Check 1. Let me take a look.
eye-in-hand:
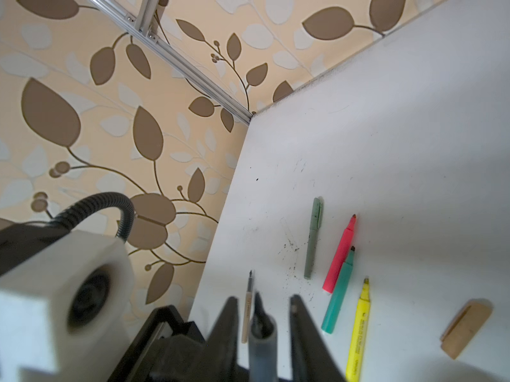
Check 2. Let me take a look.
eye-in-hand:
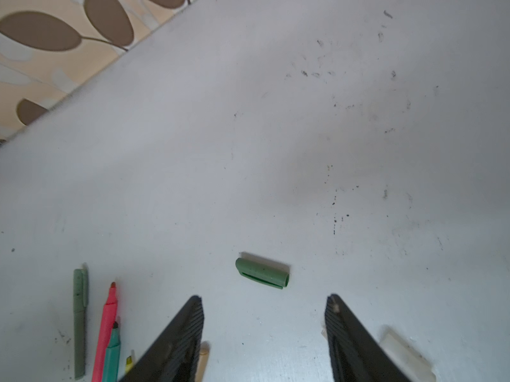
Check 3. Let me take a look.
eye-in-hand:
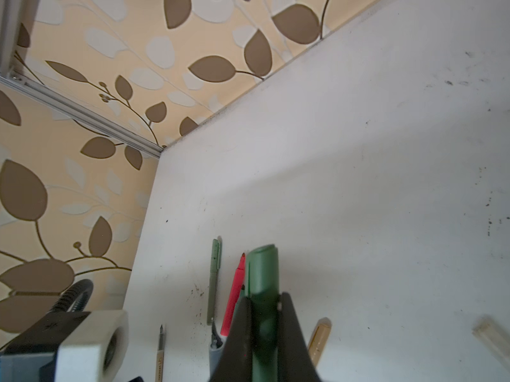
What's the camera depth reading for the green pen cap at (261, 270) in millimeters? 92
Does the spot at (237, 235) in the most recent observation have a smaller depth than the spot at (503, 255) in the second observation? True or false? false
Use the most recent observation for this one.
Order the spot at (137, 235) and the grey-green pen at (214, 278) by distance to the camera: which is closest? grey-green pen at (214, 278)
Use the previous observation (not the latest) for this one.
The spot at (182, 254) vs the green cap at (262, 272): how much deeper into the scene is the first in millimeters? 58
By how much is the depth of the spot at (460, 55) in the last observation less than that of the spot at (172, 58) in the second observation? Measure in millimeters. 103
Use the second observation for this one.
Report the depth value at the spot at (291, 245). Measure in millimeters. 220
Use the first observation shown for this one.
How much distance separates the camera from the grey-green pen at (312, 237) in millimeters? 378
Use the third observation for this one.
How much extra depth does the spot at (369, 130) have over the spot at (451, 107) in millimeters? 58
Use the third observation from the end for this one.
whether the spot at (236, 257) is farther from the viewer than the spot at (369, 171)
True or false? true
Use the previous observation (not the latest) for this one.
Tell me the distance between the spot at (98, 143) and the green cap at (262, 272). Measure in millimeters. 376
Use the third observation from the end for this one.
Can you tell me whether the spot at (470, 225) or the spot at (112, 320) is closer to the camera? spot at (112, 320)
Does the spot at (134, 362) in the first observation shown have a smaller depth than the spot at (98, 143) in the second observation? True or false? true
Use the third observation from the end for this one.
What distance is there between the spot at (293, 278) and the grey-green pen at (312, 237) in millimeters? 78
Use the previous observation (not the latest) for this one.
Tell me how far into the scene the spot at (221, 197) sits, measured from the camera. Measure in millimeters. 265
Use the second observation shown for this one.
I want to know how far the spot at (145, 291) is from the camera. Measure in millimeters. 291
